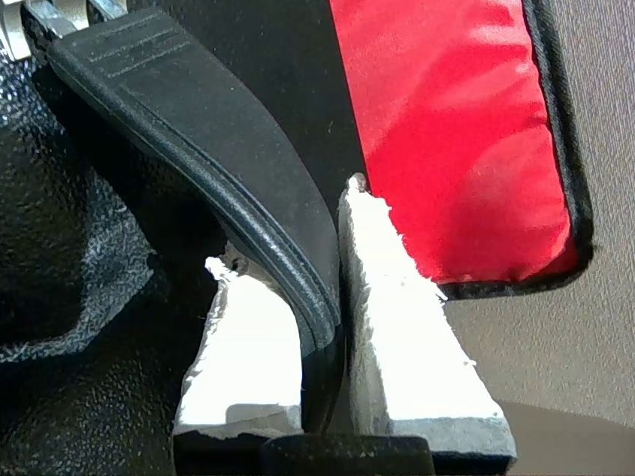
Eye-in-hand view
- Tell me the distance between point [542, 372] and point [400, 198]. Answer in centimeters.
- Around 16.2 cm
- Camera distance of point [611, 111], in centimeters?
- Around 23.8 cm
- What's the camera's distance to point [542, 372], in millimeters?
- Around 352 mm
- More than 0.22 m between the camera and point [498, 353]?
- Yes
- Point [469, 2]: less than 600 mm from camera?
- Yes
